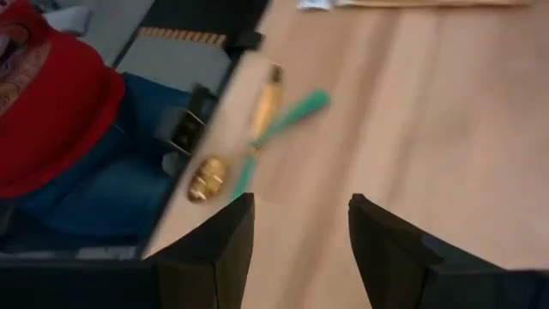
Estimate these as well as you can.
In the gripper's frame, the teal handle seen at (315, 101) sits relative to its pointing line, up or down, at 0.4 cm up.
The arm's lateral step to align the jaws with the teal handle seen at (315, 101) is 3.3 cm right.
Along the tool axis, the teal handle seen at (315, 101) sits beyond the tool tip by 21.5 cm.
